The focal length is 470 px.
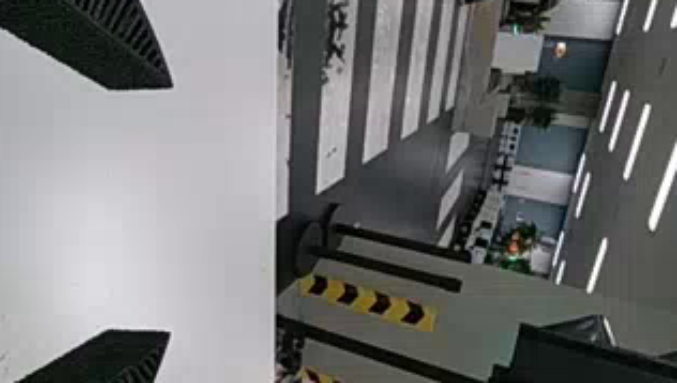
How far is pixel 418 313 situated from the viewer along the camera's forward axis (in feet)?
8.15

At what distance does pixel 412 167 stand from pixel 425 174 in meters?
0.74

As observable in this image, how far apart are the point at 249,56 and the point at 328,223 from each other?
7.776ft

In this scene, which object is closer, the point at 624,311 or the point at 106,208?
the point at 106,208

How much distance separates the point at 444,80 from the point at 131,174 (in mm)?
5291

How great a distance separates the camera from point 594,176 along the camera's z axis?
10812 mm

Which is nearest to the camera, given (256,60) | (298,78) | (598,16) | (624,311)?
(256,60)

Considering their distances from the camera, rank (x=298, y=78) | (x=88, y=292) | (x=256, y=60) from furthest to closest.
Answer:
(x=298, y=78), (x=256, y=60), (x=88, y=292)

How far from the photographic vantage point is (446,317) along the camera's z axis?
249.5cm

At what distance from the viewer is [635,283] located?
5811mm

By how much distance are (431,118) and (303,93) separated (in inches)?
123.35

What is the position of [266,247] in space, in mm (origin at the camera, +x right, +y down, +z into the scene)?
(-104, 81, 673)

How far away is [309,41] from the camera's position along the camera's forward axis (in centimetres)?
224.7

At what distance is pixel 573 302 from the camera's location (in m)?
2.70

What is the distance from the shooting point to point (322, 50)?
94.05 inches

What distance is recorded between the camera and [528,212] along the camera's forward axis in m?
14.49

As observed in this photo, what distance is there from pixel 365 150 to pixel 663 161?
4796 millimetres

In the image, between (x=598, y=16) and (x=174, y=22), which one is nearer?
(x=174, y=22)

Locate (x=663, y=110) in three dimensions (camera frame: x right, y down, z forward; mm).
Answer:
(4562, -1145, 6546)

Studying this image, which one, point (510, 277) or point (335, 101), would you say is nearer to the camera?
point (335, 101)

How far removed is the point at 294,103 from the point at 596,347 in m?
1.59

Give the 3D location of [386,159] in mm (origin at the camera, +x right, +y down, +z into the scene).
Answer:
(395, -263, 3852)

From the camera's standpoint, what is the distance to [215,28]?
48.3 centimetres
